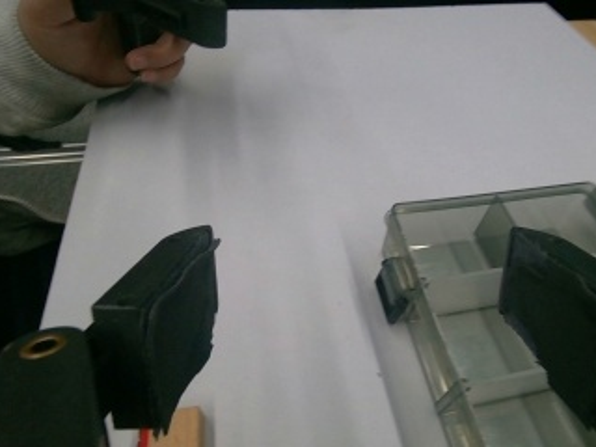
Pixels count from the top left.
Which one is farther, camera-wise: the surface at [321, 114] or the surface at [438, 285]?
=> surface at [321, 114]
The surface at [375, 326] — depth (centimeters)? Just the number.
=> 21.7
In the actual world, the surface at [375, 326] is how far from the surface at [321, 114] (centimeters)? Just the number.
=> 18.7
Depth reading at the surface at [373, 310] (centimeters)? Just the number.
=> 22.3
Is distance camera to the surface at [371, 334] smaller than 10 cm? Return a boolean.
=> false
